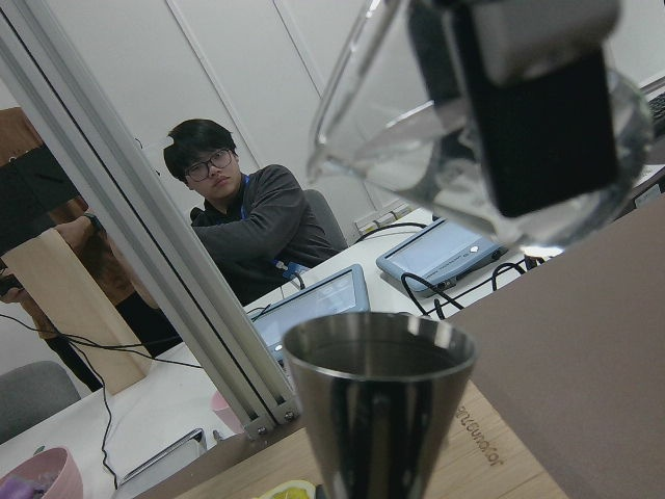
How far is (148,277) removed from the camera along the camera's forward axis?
1.480 ft

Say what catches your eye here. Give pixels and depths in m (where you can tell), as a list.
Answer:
- jigger (379,386): 0.139 m
- seated person (244,218): 1.341 m
- glass (416,136)

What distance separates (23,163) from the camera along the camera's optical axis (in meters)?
0.964

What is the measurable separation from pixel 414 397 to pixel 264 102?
2275 mm

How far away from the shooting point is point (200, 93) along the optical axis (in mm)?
2199

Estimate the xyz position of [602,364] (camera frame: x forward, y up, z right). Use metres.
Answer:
(0.390, -0.091, 0.217)

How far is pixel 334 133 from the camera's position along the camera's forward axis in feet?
0.424

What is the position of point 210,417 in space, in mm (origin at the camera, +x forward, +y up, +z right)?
(825, -282, -209)

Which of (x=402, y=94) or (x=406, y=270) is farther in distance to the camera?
(x=406, y=270)

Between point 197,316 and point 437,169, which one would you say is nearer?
point 437,169

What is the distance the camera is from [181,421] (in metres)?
0.865

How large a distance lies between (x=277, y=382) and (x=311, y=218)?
923 millimetres

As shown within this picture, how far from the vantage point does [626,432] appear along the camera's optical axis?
1.079ft

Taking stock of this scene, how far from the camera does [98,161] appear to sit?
41.7cm

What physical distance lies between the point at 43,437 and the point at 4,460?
0.317ft

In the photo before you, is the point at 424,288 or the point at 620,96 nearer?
the point at 620,96

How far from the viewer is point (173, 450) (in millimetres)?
728

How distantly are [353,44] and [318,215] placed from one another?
1406mm
